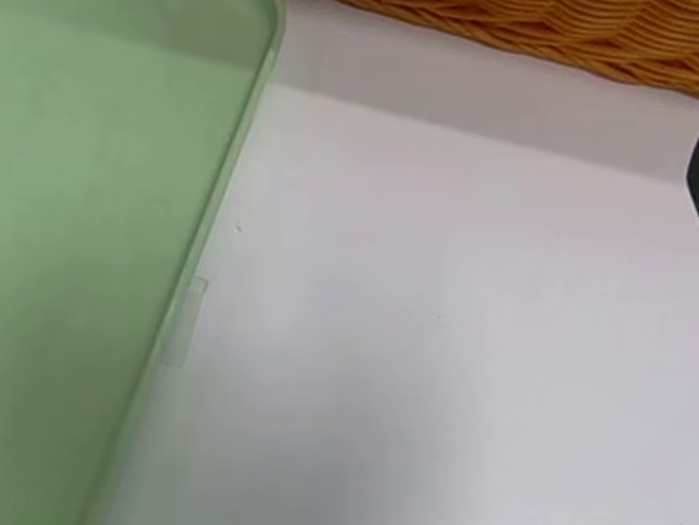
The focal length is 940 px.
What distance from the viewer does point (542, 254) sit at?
0.32 m

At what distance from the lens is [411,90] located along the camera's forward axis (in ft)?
1.15

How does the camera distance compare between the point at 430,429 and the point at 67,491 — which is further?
the point at 430,429

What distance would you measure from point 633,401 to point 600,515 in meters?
0.04

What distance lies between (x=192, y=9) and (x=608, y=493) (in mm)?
222

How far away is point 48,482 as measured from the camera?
262mm

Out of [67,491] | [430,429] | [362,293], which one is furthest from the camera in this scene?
[362,293]

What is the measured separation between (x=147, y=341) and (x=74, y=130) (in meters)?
0.09

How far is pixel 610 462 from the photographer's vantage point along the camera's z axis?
28.6 centimetres

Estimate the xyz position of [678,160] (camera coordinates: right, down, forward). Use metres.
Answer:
(0.116, -0.037, 0.346)

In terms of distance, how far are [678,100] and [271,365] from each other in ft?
0.61

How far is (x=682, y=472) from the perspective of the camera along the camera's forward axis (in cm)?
28.7

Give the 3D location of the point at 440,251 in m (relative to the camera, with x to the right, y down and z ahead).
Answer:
(0.029, -0.004, 0.316)

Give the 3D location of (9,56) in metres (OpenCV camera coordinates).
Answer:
(-0.128, -0.077, 0.337)

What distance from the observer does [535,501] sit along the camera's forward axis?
0.910 feet

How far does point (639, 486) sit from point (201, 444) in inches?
4.99

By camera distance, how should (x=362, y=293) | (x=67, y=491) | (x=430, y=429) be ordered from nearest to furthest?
(x=67, y=491)
(x=430, y=429)
(x=362, y=293)

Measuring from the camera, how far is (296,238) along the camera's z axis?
0.31m

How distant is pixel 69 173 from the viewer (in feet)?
1.03

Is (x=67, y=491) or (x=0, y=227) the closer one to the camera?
(x=67, y=491)

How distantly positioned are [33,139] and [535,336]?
7.18 inches

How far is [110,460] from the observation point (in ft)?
0.88
